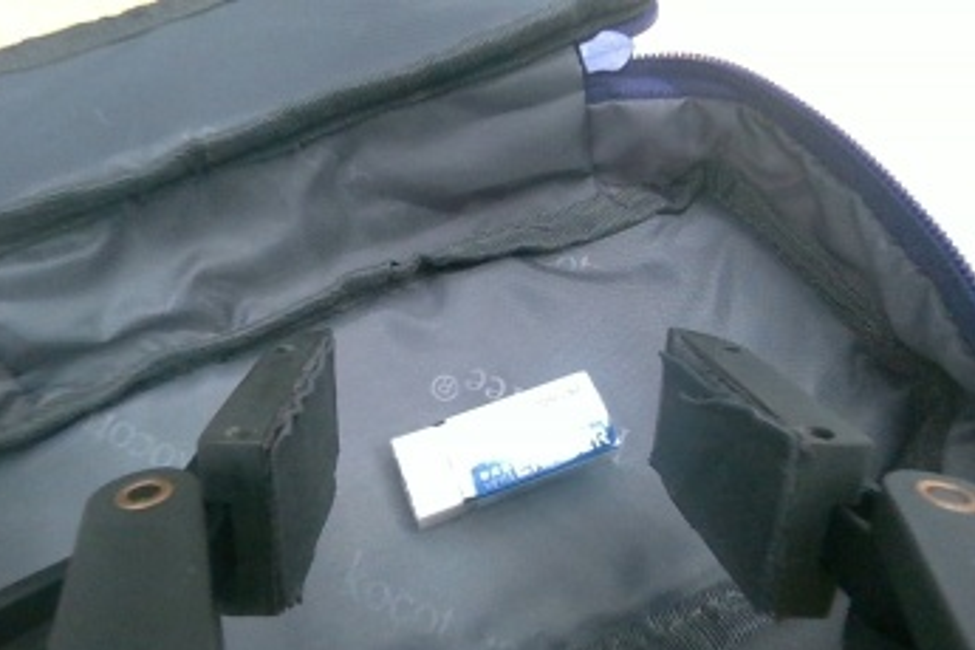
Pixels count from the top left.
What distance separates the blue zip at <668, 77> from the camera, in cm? 14.5 cm.
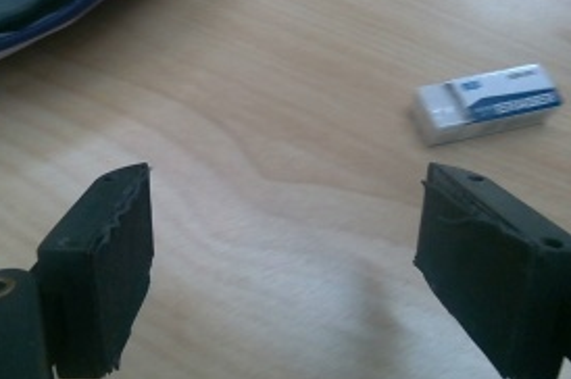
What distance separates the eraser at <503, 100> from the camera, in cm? 14.3 cm.
